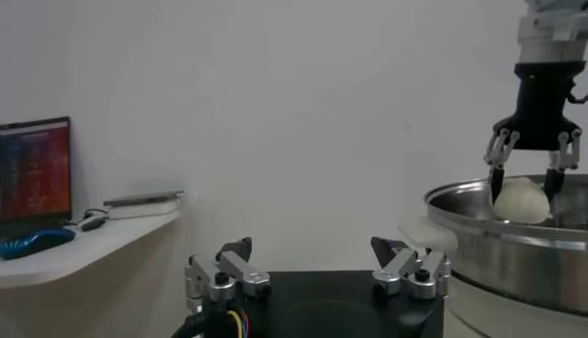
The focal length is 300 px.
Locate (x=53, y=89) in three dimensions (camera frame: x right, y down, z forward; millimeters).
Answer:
(-539, -182, 661)

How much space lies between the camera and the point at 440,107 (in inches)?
24.28

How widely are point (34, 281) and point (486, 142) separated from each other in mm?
774

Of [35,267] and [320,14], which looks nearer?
[35,267]

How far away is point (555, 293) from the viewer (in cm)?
24.7

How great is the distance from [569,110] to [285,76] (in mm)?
575

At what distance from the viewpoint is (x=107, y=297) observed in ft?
2.247

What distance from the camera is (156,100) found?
0.650m

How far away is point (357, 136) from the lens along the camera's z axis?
631mm

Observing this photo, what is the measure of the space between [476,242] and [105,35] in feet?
2.552

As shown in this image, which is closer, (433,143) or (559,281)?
(559,281)

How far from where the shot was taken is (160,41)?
641 millimetres

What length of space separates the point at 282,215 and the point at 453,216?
397 mm

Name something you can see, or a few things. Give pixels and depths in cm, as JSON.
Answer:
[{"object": "steamer", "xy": [514, 241], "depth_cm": 26.2}]

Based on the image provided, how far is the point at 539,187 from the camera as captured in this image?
41.4 centimetres

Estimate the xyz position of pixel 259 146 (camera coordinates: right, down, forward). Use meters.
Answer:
(-0.079, -0.054, 0.644)

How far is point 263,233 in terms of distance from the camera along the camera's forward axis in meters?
0.656

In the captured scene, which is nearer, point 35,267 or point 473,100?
point 35,267
